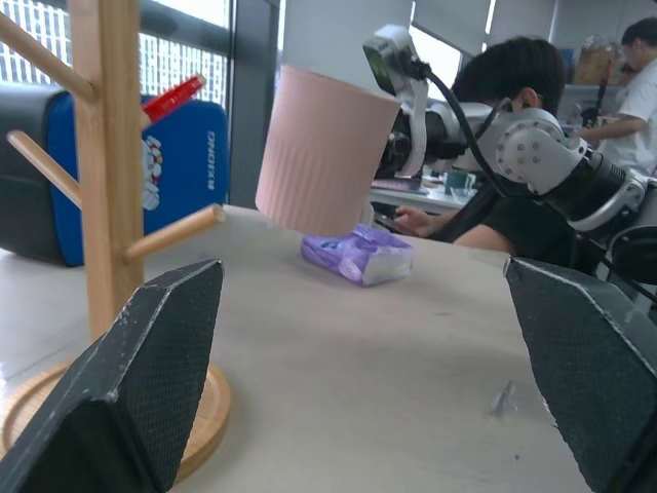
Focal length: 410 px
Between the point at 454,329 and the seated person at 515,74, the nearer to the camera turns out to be the point at 454,329.
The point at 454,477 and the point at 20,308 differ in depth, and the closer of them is the point at 454,477.
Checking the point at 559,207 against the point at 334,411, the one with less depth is the point at 334,411.
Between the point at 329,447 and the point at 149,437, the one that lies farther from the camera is the point at 329,447.
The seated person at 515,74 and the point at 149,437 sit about 925 mm from each other.
